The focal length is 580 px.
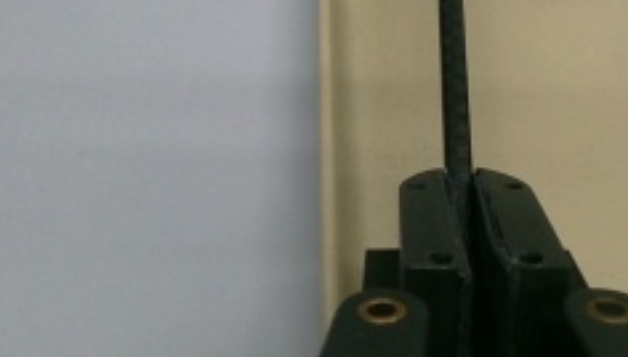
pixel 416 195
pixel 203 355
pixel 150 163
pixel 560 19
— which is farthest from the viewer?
pixel 560 19

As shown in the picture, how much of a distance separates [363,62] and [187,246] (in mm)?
67

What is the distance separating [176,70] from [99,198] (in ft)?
0.132

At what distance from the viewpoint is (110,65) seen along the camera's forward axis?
0.157 meters

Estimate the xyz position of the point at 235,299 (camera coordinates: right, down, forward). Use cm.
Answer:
(-1.6, 2.5, 12.2)

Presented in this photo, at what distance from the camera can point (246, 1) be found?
0.564 ft

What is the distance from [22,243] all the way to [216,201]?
40 millimetres

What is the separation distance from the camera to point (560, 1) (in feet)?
0.568

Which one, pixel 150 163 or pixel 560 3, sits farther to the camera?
pixel 560 3

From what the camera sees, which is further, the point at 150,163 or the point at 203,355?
the point at 150,163

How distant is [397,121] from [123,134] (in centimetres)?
6.6

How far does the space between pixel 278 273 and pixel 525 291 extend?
0.064 meters

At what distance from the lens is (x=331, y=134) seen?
138mm

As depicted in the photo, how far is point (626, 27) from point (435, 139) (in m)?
0.079

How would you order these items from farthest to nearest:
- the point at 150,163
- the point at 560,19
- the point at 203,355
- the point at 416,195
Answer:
the point at 560,19
the point at 150,163
the point at 203,355
the point at 416,195

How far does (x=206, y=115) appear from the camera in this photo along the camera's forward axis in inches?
5.84

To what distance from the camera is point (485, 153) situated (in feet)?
0.463

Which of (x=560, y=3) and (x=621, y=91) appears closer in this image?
(x=621, y=91)

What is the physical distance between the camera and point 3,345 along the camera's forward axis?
0.117 m

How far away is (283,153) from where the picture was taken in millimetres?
142

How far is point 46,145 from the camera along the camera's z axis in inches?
5.62

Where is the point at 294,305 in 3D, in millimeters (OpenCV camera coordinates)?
(-4, 26, 121)

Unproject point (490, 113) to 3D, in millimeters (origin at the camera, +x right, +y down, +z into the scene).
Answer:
(47, -17, 147)
